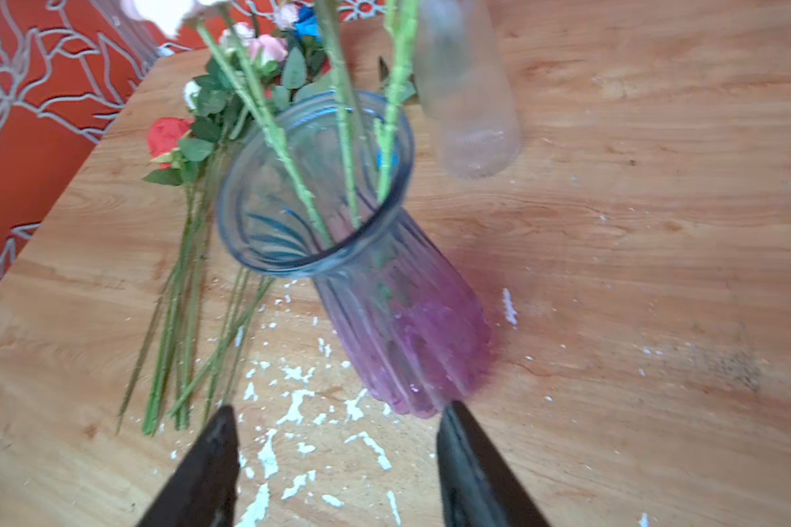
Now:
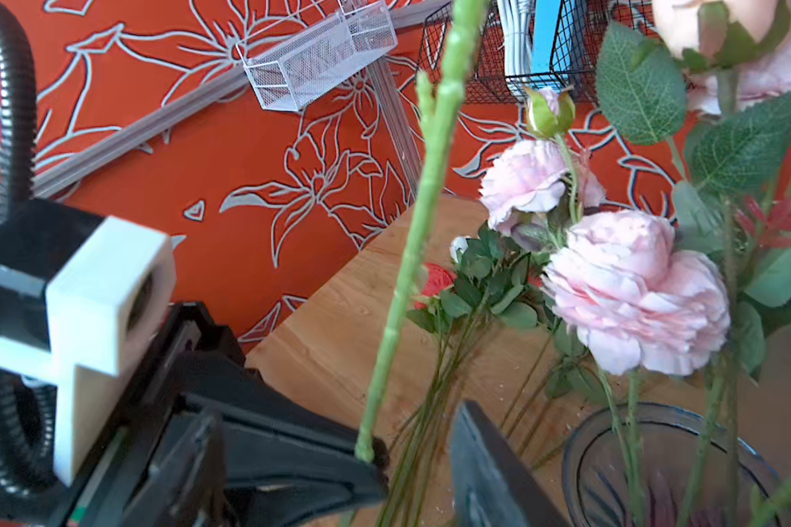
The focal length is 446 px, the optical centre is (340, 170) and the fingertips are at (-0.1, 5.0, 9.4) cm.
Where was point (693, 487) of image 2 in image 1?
[349, 161]
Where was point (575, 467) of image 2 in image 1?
[232, 201]
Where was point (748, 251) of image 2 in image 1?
out of view
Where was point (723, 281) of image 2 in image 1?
out of view
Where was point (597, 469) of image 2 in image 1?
[259, 191]
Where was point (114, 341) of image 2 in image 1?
out of view
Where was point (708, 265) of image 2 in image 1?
out of view
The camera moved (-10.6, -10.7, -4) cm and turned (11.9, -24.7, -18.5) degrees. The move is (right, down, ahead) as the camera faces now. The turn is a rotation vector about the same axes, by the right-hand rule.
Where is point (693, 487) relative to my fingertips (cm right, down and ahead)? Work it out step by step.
Same point in image 1: (349, 161)
Lens distortion: small, but non-square pixels can throw off triangulation
Depth by eye ~ 24.3 cm
Right of the camera ~ 19.4 cm
Down from the camera ~ 16.3 cm
Offset = (right, down, depth) - fingertips = (19.4, 16.3, 24.3) - (-0.1, 5.0, 9.4) = (19.5, 11.3, 14.9) cm
Is that point where the fingertips would close? no
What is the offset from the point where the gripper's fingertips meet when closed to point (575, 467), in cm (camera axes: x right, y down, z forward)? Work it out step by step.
Same point in image 1: (232, 201)
Lens distortion: small, but non-square pixels can throw off triangulation
Depth by eye ~ 26.2 cm
Right of the camera ~ 13.9 cm
Down from the camera ~ 16.4 cm
Offset = (right, down, depth) - fingertips = (13.9, 16.4, 26.2) - (-0.1, 5.0, 9.4) = (14.0, 11.4, 16.8) cm
Is that point where the fingertips would close? no
